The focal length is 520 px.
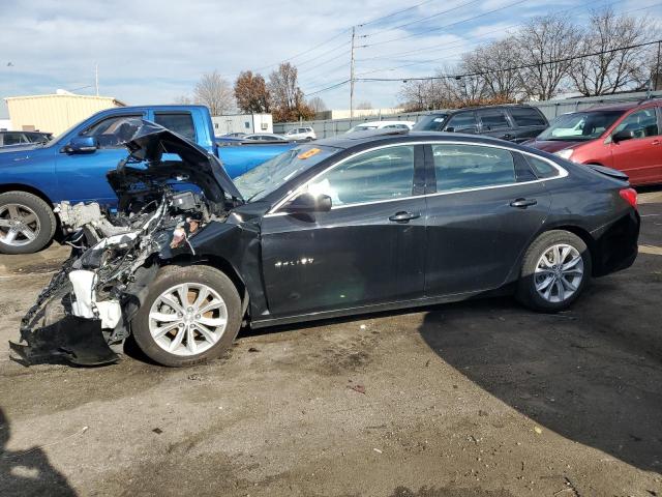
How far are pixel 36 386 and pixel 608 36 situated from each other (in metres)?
59.7

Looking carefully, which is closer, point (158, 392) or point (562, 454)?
point (562, 454)

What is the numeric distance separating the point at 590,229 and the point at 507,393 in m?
2.07

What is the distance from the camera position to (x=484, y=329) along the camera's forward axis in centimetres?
434

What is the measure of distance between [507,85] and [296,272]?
61593 millimetres

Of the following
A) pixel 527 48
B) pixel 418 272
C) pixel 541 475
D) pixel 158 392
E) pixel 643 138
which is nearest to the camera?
pixel 541 475

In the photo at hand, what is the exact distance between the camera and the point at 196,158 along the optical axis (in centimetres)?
412

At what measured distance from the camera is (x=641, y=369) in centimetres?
367

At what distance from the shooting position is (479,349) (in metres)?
3.99

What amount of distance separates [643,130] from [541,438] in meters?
8.95

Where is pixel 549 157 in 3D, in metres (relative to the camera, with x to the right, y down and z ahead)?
(1.99, -0.82, 4.69)

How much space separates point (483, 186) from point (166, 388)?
2.97m

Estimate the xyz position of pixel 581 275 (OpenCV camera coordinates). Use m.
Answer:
(2.28, 0.25, 4.70)

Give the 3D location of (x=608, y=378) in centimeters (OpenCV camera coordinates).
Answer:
(191, 89, 355)

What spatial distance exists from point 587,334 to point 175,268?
131 inches

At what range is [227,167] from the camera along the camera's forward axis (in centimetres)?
735

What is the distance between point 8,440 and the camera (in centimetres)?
293

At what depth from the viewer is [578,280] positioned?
15.4ft

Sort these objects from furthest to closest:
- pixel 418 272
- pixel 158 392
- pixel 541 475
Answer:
pixel 418 272 > pixel 158 392 > pixel 541 475

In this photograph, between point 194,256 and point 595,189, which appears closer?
point 194,256

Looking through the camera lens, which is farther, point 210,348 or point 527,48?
point 527,48

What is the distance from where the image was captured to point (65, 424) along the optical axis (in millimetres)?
3088

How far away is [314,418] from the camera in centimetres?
312
